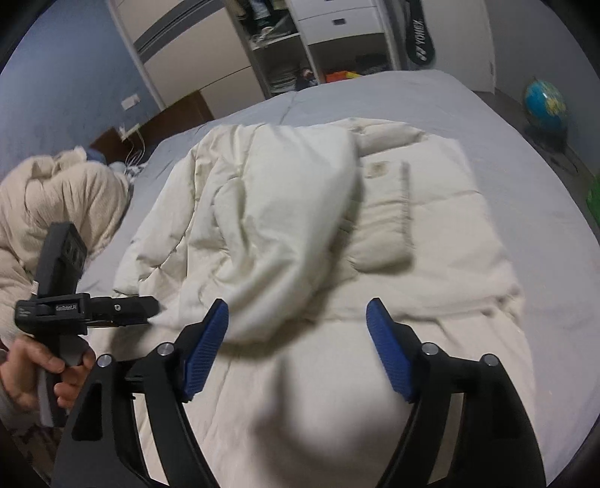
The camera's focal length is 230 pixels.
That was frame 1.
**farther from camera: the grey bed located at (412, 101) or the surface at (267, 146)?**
The grey bed located at (412, 101)

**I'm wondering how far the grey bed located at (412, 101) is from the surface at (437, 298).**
Around 0.569 m

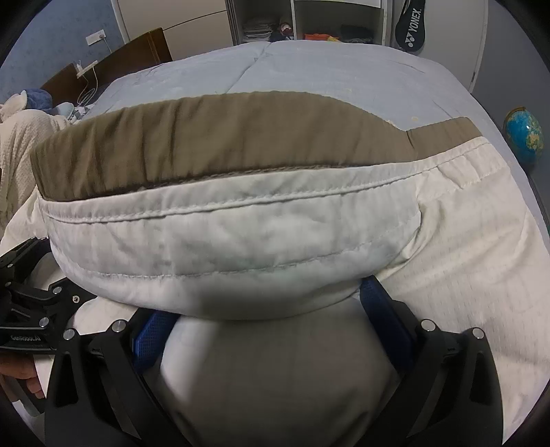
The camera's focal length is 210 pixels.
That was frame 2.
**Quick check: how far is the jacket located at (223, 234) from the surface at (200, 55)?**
Around 0.833 m

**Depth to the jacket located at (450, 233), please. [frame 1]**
Around 0.168 m

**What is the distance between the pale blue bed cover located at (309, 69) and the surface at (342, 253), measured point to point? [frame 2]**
Around 0.433 m

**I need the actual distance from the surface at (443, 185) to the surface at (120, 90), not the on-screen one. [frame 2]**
Around 1.058 m

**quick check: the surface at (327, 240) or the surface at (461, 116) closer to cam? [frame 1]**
The surface at (327, 240)

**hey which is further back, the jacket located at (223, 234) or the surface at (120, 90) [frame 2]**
The surface at (120, 90)

